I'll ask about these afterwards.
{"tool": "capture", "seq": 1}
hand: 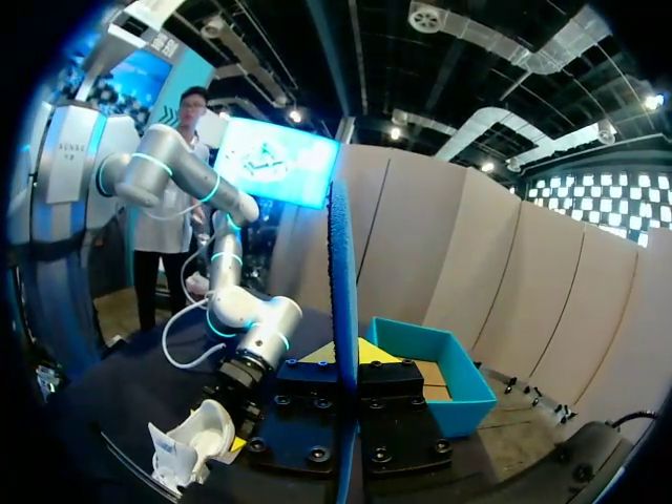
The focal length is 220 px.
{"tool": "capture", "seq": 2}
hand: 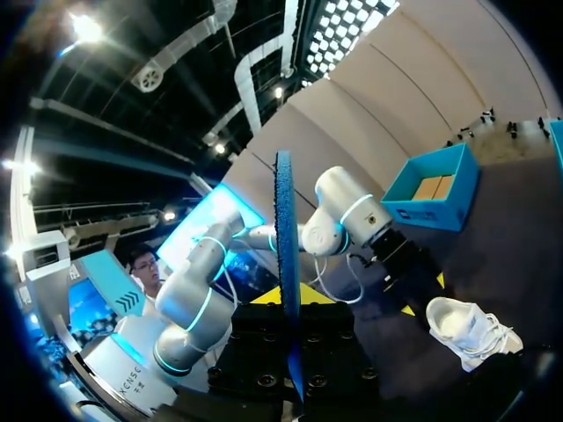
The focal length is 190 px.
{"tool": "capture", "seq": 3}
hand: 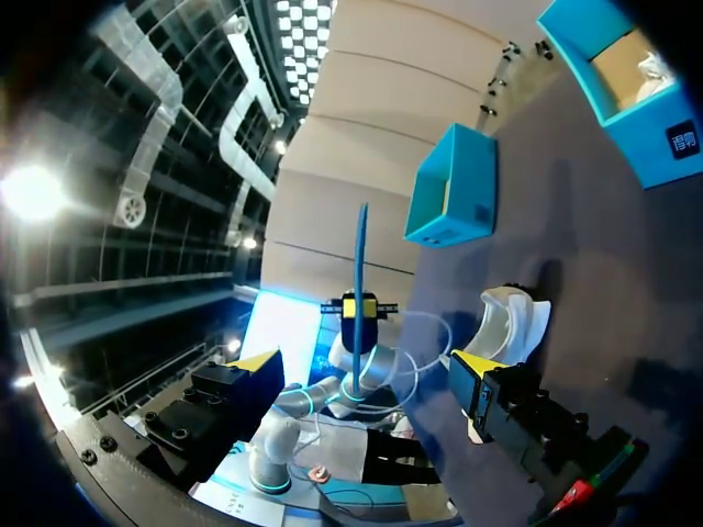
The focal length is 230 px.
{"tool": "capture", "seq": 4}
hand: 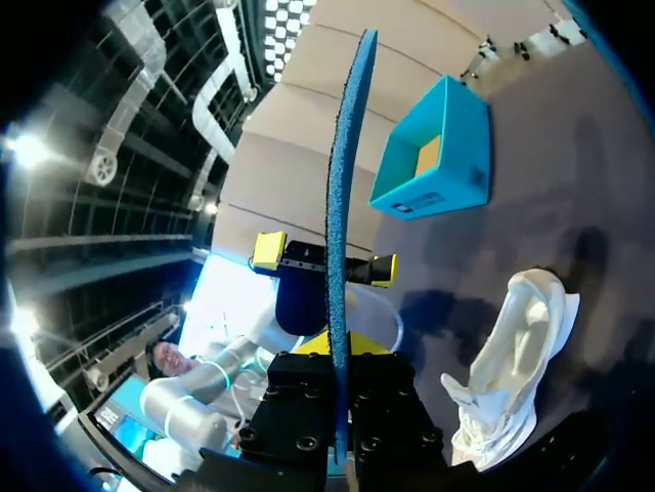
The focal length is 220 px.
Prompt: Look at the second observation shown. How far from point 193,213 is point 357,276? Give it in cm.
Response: 160 cm.

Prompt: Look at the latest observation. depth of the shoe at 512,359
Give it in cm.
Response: 19 cm.

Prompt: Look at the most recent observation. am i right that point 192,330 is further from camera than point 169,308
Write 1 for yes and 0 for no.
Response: 0

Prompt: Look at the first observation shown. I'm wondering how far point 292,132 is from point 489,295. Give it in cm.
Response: 235 cm.

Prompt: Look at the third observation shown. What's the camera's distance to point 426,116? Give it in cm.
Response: 198 cm.

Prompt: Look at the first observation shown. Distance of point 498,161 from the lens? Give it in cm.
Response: 470 cm.

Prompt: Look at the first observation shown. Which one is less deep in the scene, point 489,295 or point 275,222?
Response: Point 489,295.

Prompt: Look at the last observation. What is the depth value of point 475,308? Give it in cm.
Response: 32 cm.

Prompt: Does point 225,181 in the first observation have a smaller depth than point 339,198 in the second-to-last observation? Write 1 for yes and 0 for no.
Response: 1

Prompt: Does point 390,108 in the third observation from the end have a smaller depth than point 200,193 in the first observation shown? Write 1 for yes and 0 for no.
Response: 0

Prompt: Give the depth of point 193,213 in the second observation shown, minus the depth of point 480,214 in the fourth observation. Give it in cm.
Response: 130 cm.

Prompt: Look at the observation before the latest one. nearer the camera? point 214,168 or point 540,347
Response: Point 540,347.

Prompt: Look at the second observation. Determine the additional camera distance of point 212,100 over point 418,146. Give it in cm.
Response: 220 cm.

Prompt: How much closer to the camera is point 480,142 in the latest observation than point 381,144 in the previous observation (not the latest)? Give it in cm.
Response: 167 cm.

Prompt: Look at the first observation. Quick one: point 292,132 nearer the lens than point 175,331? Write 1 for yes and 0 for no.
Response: 0

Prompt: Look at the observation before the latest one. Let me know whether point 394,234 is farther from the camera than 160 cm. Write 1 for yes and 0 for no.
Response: 1

